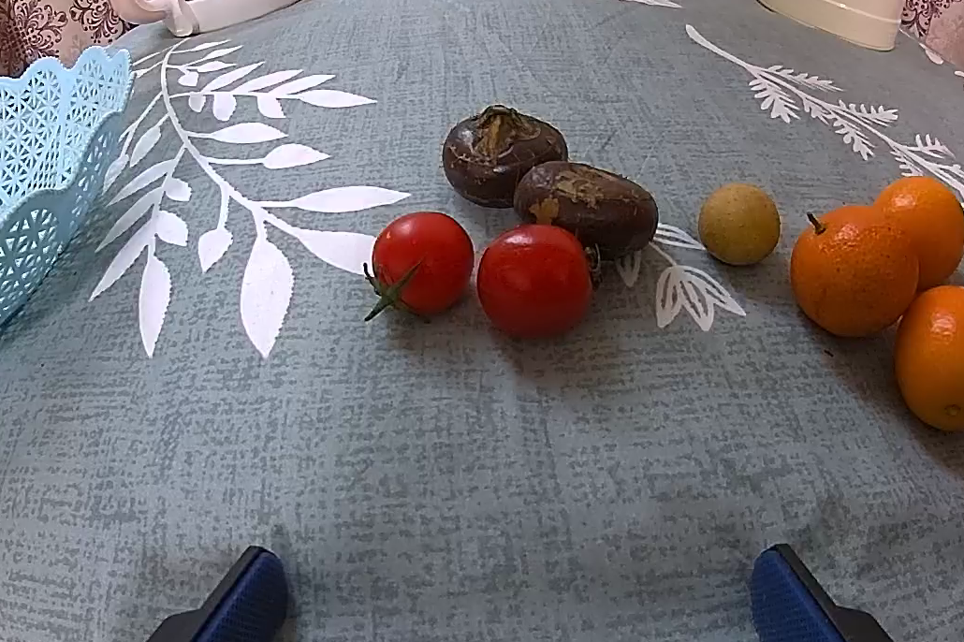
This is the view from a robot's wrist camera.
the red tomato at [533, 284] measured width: 2.8 cm
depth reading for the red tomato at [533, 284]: 13.6 cm
